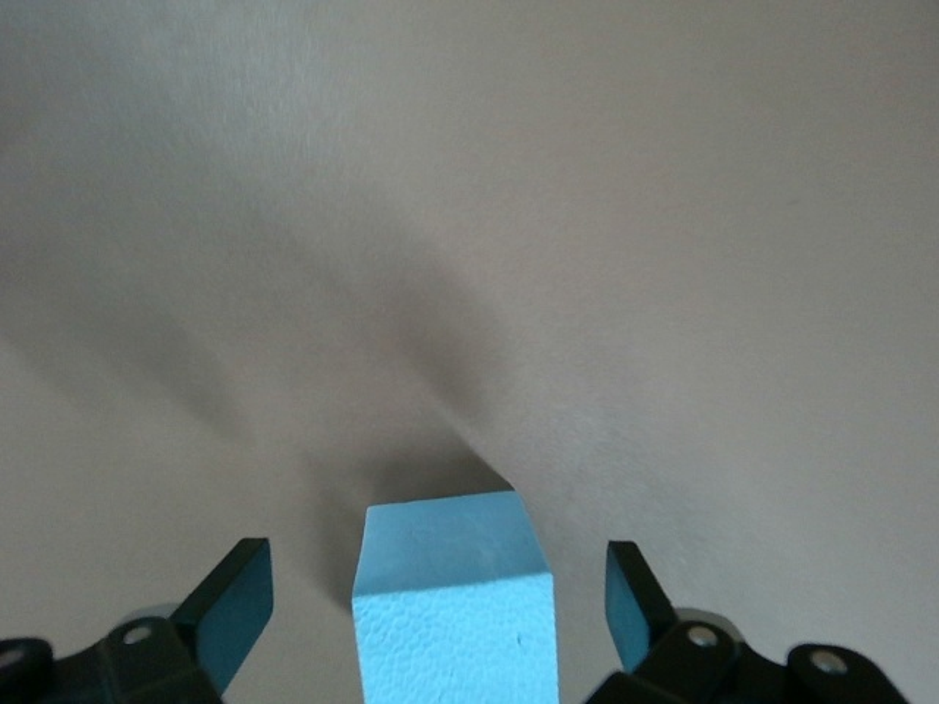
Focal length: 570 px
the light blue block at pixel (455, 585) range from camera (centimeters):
16.6
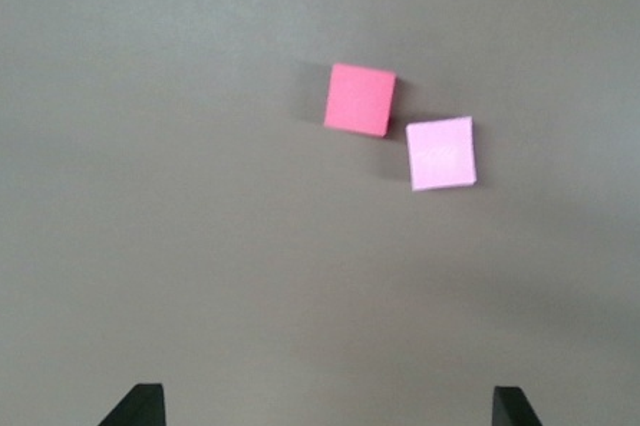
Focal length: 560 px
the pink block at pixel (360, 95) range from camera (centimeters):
52.8
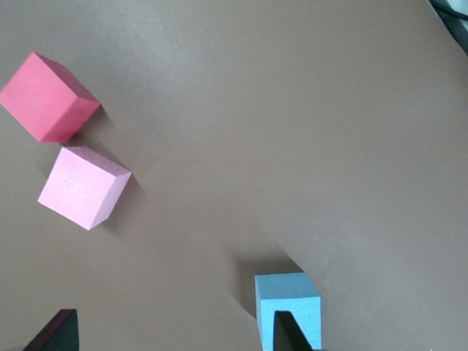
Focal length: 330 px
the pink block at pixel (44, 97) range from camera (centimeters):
31.4
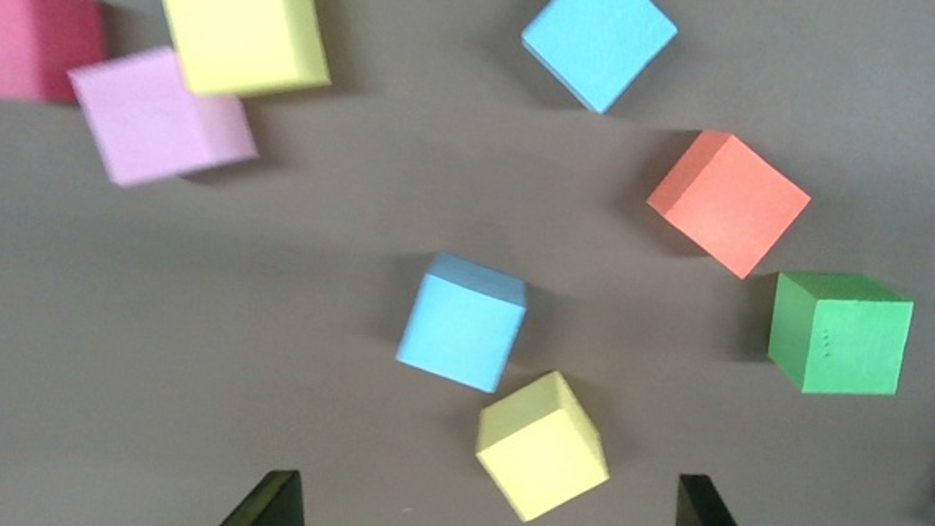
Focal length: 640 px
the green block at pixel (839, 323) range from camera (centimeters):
38.4
